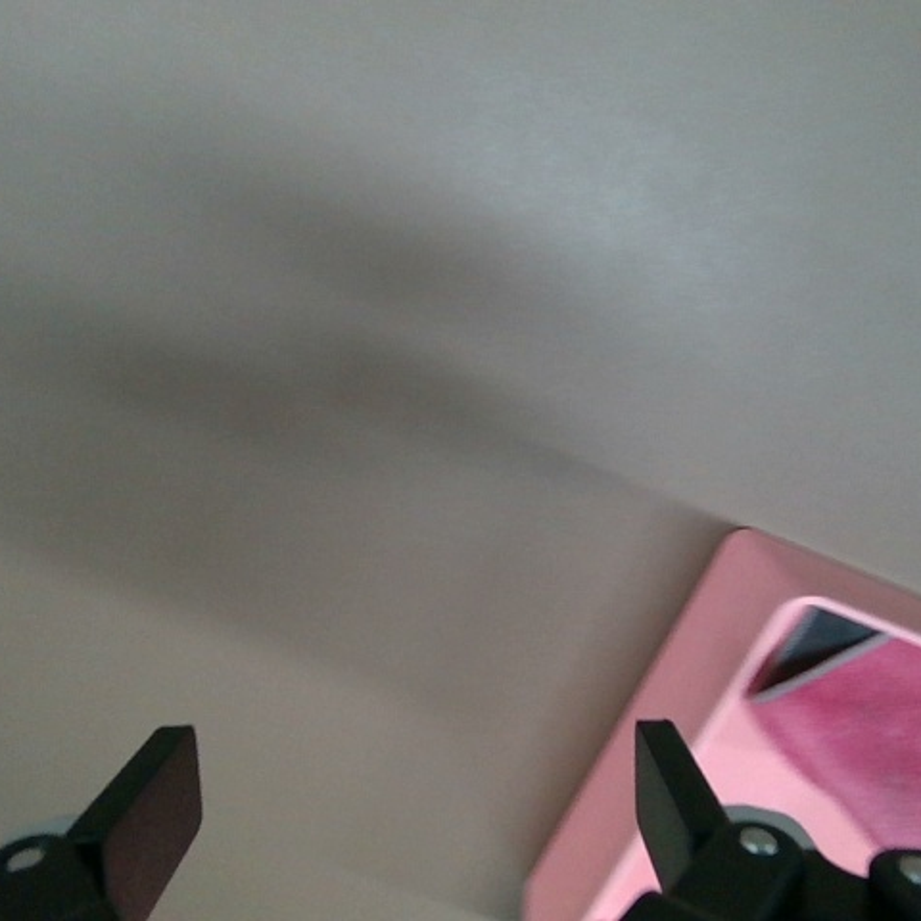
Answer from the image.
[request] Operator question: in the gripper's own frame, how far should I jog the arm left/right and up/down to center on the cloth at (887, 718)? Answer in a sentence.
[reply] To center the cloth at (887, 718) on the tool axis, the gripper moves 25.9 centimeters right and 12.1 centimeters down.
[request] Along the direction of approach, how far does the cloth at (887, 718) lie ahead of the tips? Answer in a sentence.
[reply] The gripper's remaining advance to be level with the cloth at (887, 718) is 25.4 centimeters.
